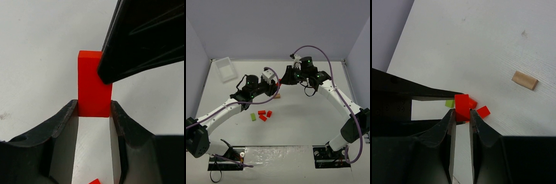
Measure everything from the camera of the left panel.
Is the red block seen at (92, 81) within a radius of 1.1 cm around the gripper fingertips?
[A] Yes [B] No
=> B
